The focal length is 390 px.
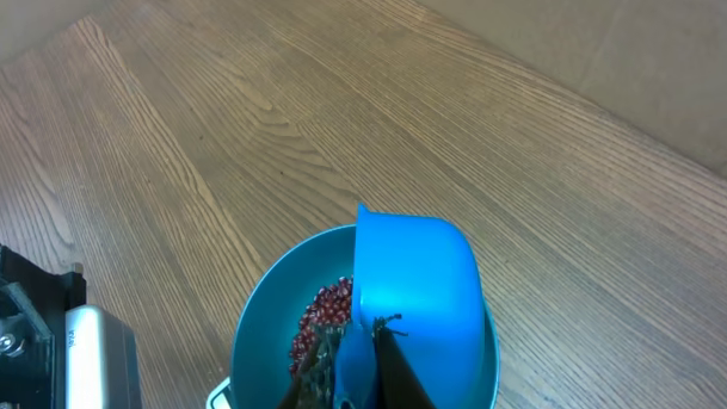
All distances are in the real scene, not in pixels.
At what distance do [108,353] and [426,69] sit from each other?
44.4 centimetres

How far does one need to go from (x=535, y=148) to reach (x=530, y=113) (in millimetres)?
46

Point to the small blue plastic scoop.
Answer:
[418,290]

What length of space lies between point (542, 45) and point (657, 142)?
0.153m

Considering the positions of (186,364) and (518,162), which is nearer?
(186,364)

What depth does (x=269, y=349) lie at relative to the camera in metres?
0.283

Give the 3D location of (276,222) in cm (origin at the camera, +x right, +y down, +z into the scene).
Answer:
(-9.3, 1.9, 41.4)

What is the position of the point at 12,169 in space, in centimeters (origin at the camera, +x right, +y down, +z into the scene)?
(-48.9, -4.8, 54.0)

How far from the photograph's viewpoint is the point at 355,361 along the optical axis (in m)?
0.073

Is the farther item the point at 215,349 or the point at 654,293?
the point at 215,349

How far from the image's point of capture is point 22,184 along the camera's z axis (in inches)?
20.57

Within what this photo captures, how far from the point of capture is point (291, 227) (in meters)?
0.407

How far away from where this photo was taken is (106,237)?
449mm

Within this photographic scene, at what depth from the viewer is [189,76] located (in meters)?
0.560

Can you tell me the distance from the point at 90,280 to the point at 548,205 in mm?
487

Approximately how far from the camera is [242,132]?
485mm

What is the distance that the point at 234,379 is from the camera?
0.245 m

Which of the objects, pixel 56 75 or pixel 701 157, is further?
pixel 56 75
